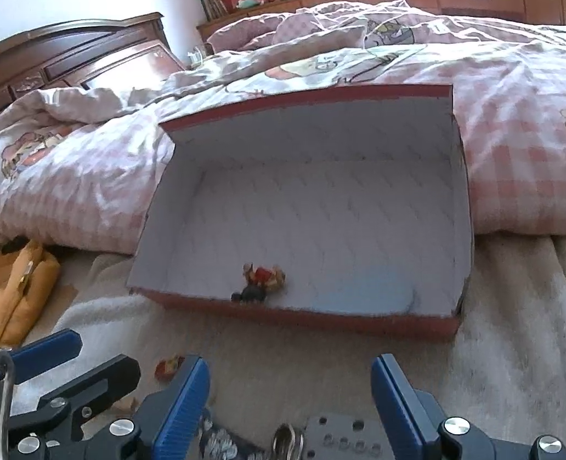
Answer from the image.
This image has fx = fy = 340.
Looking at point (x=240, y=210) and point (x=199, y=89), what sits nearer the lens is point (x=240, y=210).
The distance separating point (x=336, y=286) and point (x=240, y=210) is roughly 13 cm.
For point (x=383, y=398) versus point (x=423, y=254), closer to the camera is point (x=383, y=398).
